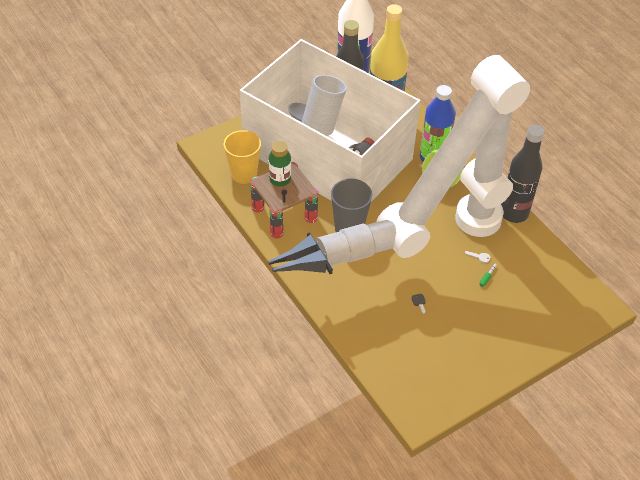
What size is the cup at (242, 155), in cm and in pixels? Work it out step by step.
Actual size ≈ 10.8 cm
Edges: (242, 130), (242, 183)
Apparent size = 183 - 130 = 53 px
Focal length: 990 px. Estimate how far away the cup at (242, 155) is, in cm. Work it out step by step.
Depth = focal length · actual size / apparent size = 990 · 10.8 / 53 = 201.7 cm
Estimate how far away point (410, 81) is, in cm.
345.3
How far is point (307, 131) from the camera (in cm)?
191.6
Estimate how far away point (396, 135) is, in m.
1.950
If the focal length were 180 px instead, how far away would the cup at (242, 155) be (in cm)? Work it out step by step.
Depth = focal length · actual size / apparent size = 180 · 10.8 / 53 = 36.7 cm
